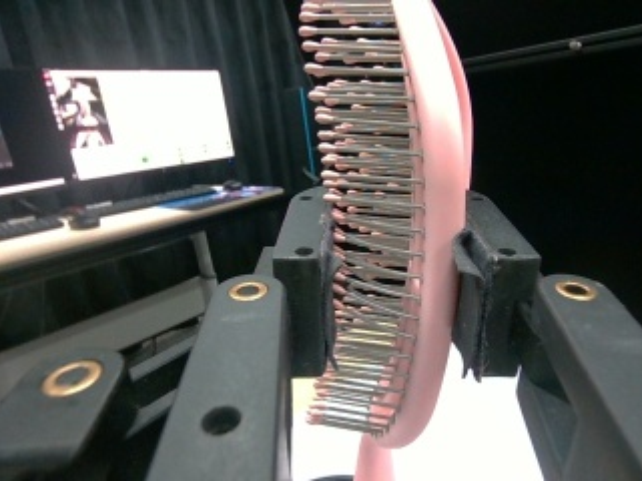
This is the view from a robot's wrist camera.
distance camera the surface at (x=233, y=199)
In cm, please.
135.0 cm
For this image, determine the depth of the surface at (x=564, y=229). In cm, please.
88.3 cm
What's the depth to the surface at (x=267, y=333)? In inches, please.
2.7 in
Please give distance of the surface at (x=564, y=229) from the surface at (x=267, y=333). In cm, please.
97.2 cm
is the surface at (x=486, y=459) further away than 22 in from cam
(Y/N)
N
